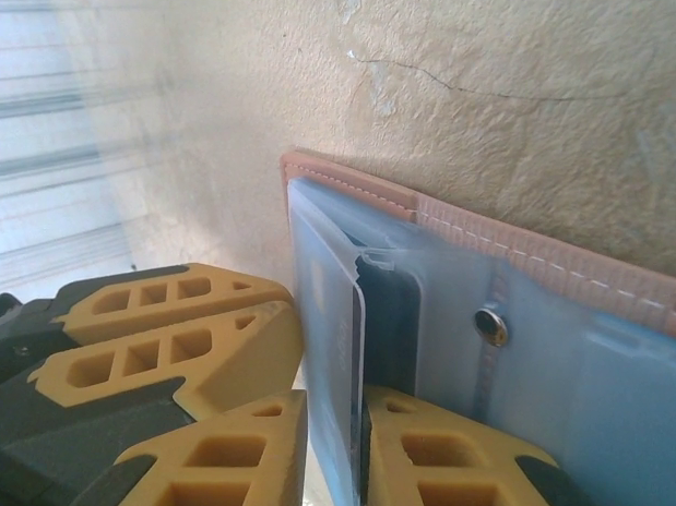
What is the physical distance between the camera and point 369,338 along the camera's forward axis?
3.57 inches

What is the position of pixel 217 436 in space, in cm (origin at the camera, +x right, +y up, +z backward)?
(-2.0, -3.1, -7.1)

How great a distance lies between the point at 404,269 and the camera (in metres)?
0.08

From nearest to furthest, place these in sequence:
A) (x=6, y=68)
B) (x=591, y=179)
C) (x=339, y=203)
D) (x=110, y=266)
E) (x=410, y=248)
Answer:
(x=591, y=179) < (x=410, y=248) < (x=339, y=203) < (x=6, y=68) < (x=110, y=266)

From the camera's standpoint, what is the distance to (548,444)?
2.79 inches

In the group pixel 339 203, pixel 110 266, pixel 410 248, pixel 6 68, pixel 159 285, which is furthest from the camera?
pixel 110 266

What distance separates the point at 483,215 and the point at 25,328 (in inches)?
4.84

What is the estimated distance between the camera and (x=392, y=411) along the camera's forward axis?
0.269 feet

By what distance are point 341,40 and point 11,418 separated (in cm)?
10.9

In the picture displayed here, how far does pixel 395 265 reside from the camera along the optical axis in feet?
0.27

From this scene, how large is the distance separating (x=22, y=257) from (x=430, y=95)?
676mm

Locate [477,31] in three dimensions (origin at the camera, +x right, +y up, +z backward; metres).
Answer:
(0.021, 0.034, -0.065)

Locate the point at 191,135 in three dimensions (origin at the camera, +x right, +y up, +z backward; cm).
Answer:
(-6.8, 5.5, -19.9)

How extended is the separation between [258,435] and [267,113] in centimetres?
9.4

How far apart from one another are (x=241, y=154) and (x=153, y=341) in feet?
0.25

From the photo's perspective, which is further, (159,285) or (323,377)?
(159,285)

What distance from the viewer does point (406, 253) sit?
0.08 metres

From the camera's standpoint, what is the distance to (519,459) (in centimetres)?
6.3

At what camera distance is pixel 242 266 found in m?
0.20

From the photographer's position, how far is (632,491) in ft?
0.20

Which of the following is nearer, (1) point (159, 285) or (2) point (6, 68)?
(1) point (159, 285)
